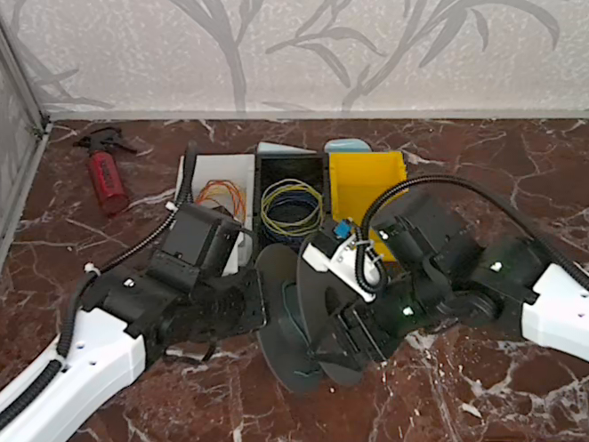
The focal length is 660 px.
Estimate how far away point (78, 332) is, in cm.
52.6
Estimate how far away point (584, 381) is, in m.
0.91
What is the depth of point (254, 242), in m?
0.99
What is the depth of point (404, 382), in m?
0.91
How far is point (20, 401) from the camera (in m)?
0.47
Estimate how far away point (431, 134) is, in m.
1.21
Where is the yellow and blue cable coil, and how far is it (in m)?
(293, 210), 1.086 m
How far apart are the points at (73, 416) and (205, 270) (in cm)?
18.1
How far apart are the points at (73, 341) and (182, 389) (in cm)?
42.1
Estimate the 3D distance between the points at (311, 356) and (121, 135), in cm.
66.3
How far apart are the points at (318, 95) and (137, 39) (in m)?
0.34
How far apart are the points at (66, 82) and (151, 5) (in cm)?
25.0
